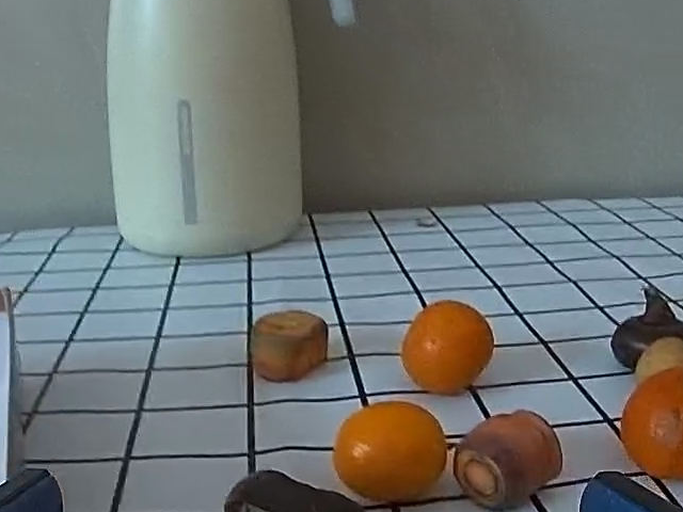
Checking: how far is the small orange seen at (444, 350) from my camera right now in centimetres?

31.1 centimetres.

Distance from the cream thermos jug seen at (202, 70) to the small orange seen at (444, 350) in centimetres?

25.7 centimetres.

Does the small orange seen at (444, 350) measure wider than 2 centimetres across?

Yes.

